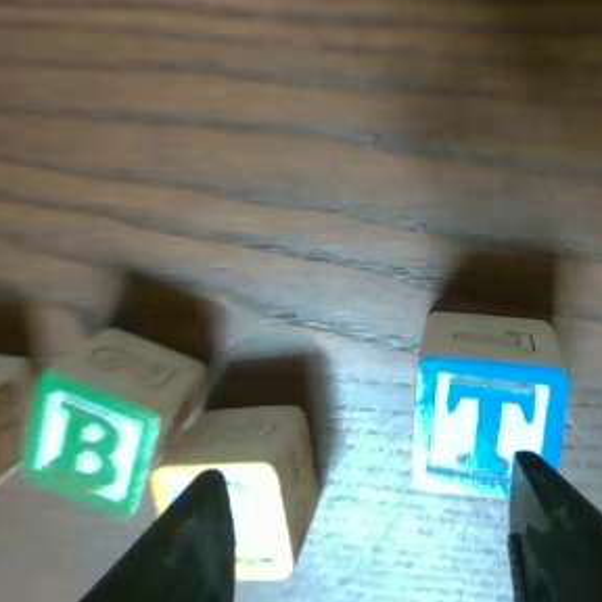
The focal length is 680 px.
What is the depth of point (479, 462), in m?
0.140
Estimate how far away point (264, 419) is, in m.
0.172
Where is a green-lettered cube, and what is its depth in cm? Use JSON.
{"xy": [116, 394], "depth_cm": 15.4}
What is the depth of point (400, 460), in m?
0.177
